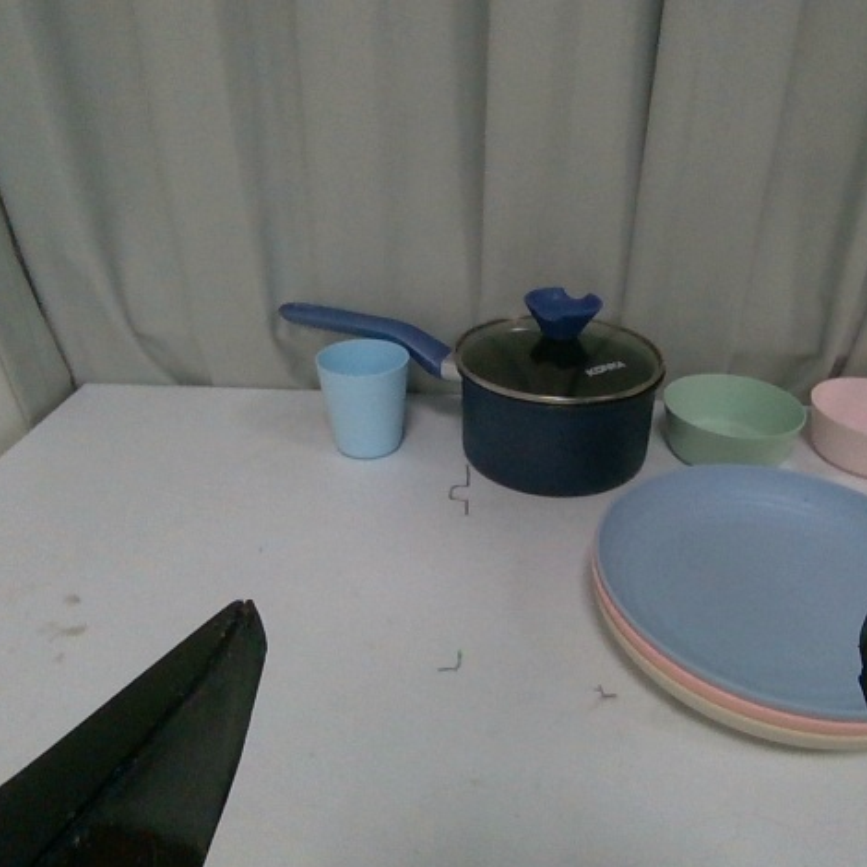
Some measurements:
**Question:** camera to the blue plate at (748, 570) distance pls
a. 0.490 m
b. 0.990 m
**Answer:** a

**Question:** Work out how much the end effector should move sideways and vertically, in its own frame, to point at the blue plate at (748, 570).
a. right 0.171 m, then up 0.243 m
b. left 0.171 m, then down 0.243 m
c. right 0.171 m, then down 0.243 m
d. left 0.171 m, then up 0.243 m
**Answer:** c

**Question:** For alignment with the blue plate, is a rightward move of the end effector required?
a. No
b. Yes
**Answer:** b

